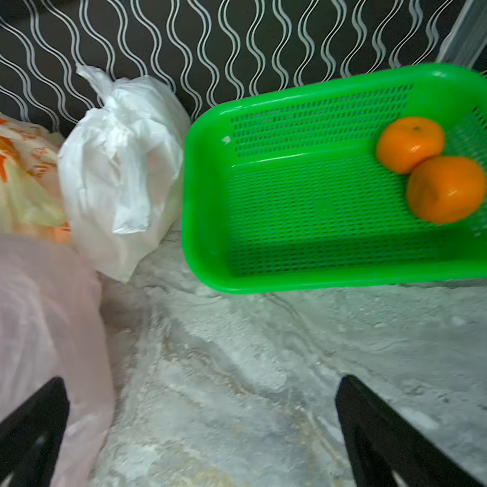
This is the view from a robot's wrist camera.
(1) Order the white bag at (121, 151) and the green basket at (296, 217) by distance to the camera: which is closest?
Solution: white bag
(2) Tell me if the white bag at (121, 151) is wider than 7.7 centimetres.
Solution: yes
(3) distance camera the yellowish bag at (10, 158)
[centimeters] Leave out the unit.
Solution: 35.4
